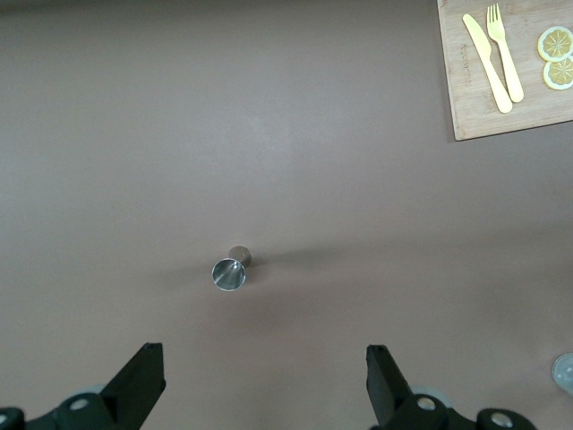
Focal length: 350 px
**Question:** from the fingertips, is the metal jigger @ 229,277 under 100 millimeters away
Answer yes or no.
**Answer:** no

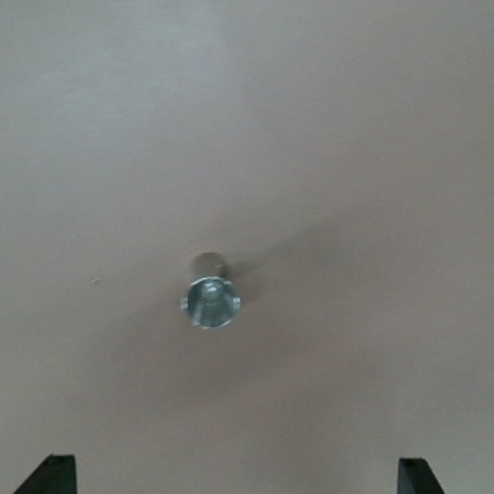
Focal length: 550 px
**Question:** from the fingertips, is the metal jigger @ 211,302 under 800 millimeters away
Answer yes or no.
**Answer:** yes

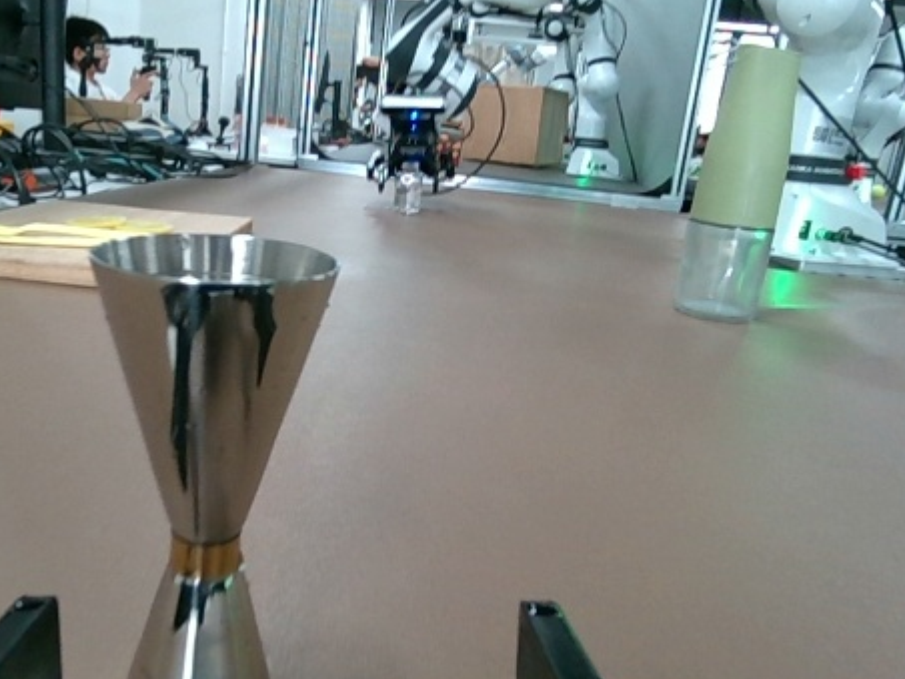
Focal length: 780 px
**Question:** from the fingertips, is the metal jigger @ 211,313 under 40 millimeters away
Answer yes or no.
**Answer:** no

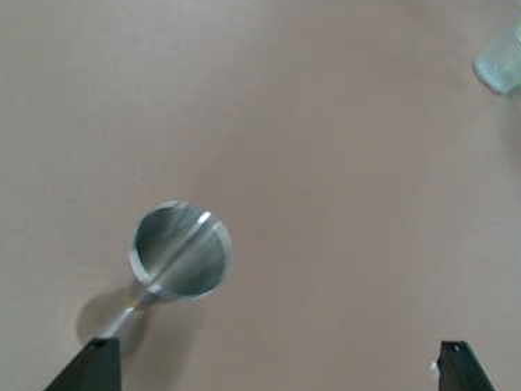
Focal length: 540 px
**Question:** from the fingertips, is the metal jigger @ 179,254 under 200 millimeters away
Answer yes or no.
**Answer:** yes

